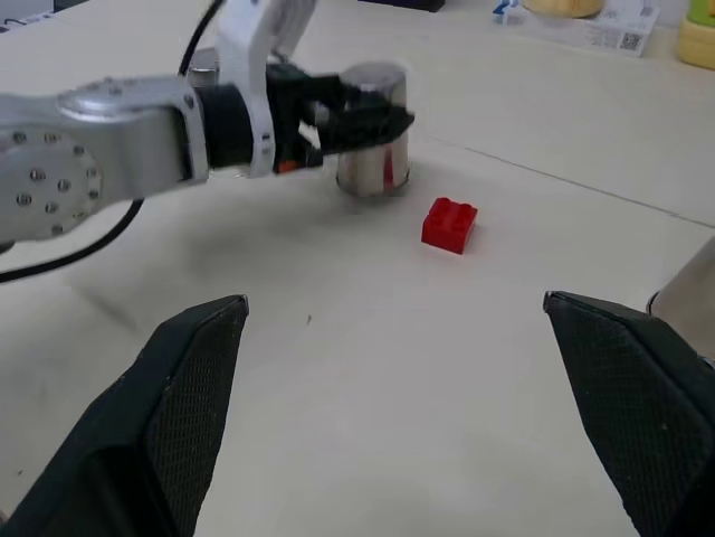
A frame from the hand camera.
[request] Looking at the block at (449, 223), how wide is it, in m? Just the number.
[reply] 0.033
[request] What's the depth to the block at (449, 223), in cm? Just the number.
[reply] 30.4
